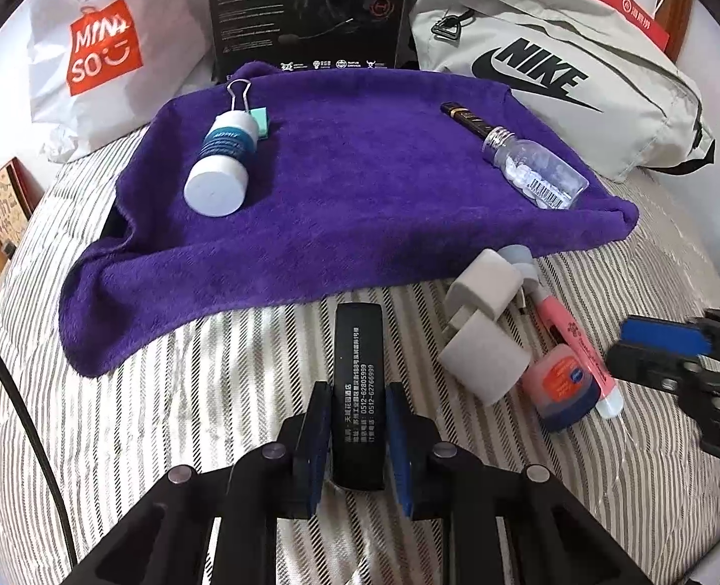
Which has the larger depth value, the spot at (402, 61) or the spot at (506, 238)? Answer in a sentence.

The spot at (402, 61) is farther.

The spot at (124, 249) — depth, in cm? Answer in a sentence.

That's 11.9 centimeters.

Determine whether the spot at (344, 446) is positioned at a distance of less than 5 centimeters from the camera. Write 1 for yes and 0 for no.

0

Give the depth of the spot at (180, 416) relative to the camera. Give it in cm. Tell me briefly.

11.3 centimeters from the camera.

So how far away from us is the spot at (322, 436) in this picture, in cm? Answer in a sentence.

It's 9.0 centimeters away.

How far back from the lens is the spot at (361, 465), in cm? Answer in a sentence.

It's about 10.3 centimeters away.

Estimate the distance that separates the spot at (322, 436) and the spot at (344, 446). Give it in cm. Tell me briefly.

Roughly 2.1 centimeters.

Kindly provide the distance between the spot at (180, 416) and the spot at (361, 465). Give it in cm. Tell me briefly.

About 8.3 centimeters apart.

